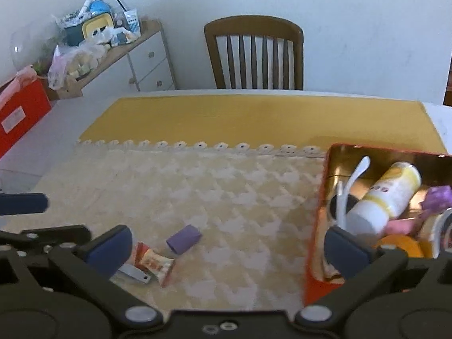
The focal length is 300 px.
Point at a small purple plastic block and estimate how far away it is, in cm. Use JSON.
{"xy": [181, 240], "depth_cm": 32.4}
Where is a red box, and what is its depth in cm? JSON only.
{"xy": [29, 104], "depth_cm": 66.0}
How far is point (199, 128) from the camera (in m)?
0.518
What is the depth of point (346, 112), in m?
0.490
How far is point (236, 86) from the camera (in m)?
1.305
